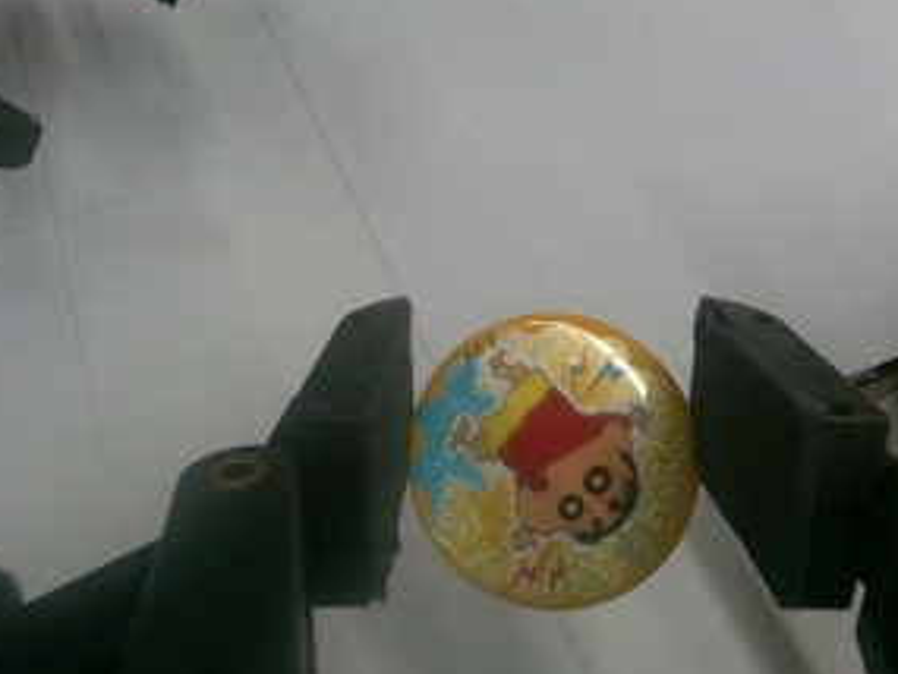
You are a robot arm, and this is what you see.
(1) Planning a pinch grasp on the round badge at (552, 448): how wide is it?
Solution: 3.5 cm
